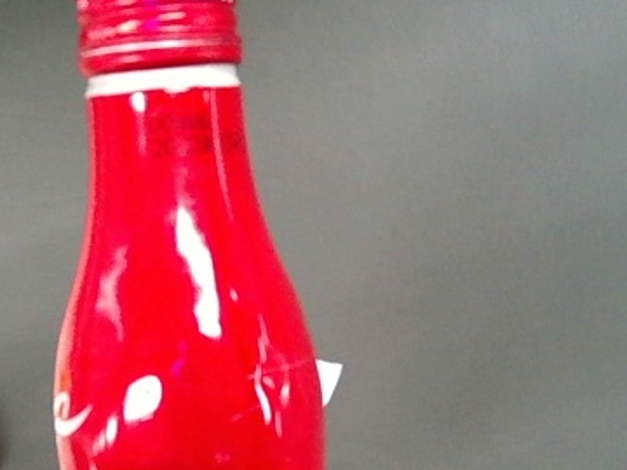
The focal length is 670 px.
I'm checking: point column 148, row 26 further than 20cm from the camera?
no
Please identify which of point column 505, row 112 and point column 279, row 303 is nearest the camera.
Closer: point column 279, row 303
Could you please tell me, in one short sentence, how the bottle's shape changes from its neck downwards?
It widens in a smooth curve from a narrow neck to a broader body.
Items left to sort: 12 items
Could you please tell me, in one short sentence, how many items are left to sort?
There are 12 items left to sort.
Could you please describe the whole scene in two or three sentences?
A glossy red bottle with a red cap and a pale band at the neck fills the left part of the view, with bright reflections on its surface. Part of a white marking shows at its lower left, and a small white piece sticks out on its right side. The background is a plain, dark grey surface.
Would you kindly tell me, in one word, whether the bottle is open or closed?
Closed.
